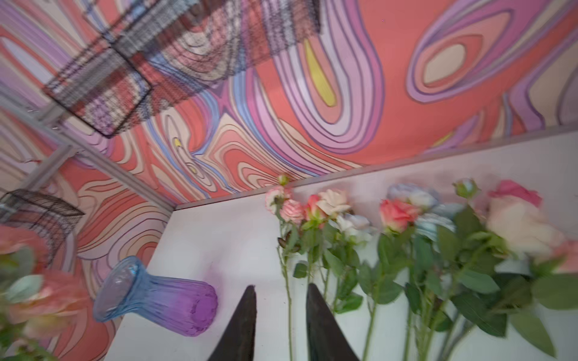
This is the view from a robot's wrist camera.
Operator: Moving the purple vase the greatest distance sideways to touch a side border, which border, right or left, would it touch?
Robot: Right
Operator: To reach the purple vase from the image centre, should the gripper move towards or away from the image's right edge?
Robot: Away from
